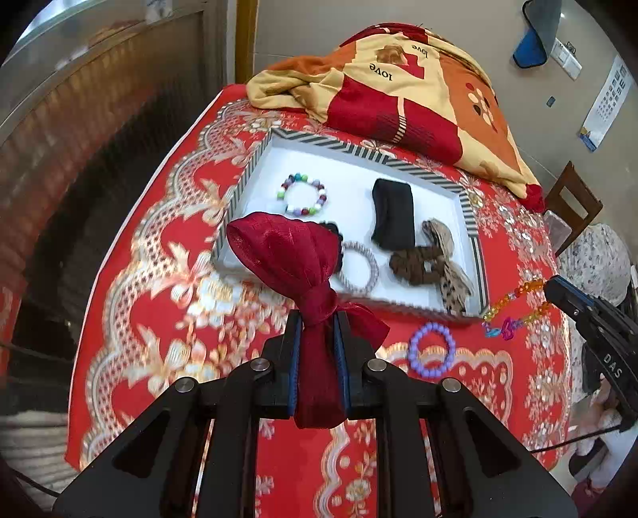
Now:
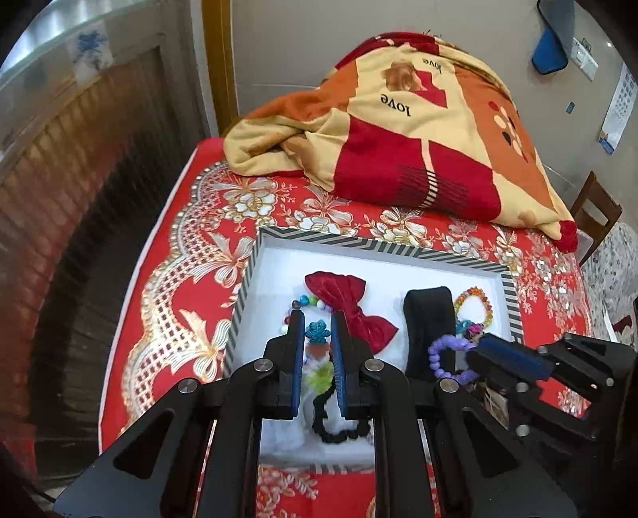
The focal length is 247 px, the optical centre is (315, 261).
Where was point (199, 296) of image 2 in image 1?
[217, 171]
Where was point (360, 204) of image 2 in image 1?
[345, 134]
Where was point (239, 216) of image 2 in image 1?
[254, 129]
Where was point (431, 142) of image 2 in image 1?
[406, 100]
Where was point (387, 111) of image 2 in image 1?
[373, 75]
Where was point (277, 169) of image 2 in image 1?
[285, 106]
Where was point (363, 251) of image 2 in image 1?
[344, 154]
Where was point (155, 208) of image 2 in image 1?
[177, 136]
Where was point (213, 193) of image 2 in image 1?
[235, 116]
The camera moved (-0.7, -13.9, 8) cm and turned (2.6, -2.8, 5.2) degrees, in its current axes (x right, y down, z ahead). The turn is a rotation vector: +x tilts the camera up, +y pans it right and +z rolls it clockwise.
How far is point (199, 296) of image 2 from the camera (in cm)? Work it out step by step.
Same point in image 1: (217, 171)
Lens distortion: too large to triangulate
Estimated depth: about 24.6 cm
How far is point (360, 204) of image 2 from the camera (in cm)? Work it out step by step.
Same point in image 1: (345, 134)
Lens distortion: too large to triangulate
Estimated depth: about 33.0 cm
